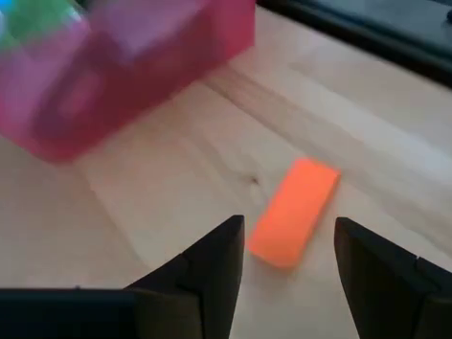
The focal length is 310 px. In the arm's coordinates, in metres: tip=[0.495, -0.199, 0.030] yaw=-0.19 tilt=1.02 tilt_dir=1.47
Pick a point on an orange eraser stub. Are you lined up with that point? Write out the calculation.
Orange eraser stub: pixel (282, 230)
Where the gripper would land if lowered straight down: (292, 254)
Gap right in the image ~ -0.003 m
Gap up in the image ~ 0.011 m
Image right, in the arm's axes = (cos(yaw), sin(yaw)) = (cos(-0.19), sin(-0.19)) = (0.982, -0.189)
Image up, in the arm's axes = (-sin(yaw), cos(yaw)) = (0.189, 0.982)
Move = gap right * image right + gap up * image up = -0.003 * (0.982, -0.189) + 0.011 * (0.189, 0.982) = (-0.001, 0.011) m
Target = tip + move = (0.495, -0.199) + (-0.001, 0.011) = (0.494, -0.188) m
Length of the move = sqrt((-0.001)**2 + 0.011**2) = 0.011 m
Lined up (within 0.02 m)? 0.011 < 0.02, so yes
